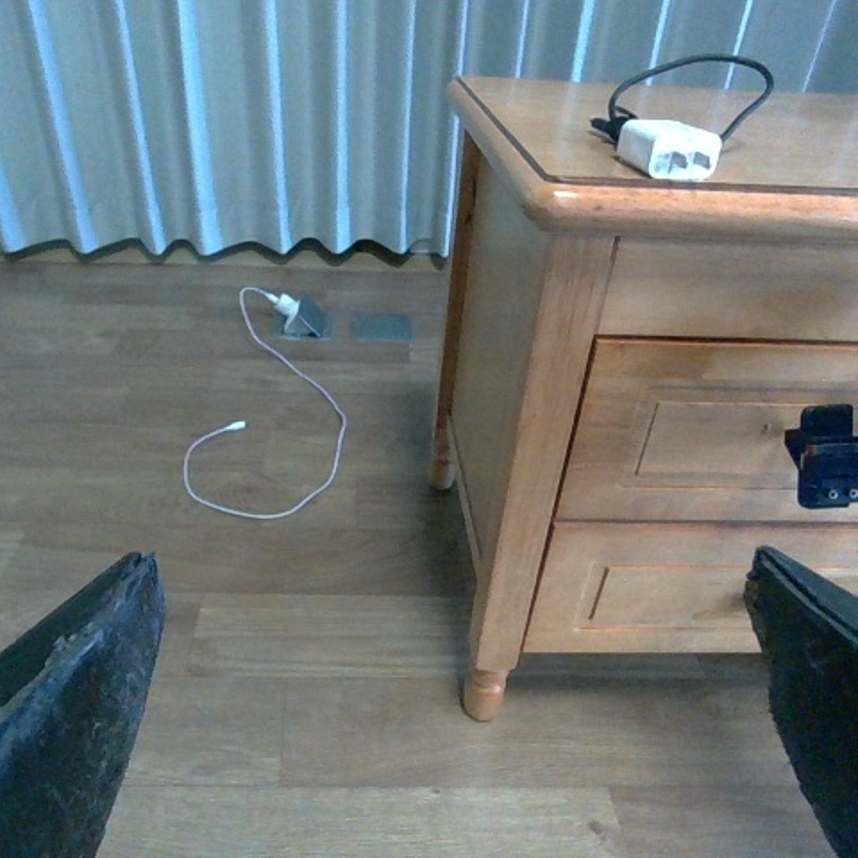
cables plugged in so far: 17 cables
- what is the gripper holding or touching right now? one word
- nothing
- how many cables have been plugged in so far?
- 17 cables
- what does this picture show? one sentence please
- a robot gripper's view of a room with a wooden cabinet, a wood-look floor and a pleated curtain.
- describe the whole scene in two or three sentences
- a wooden cabinet with drawers stands on the right, with a white adapter and a dark cable on top. on the floor to the left, a white cable runs from a plug at a floor outlet. a pale bluish curtain hangs across the back, and dark gripper fingers show at the lower left and right.
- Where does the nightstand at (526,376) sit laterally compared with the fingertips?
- Measured left/right from the fingertips, the nightstand at (526,376) sits 9.0 cm right.
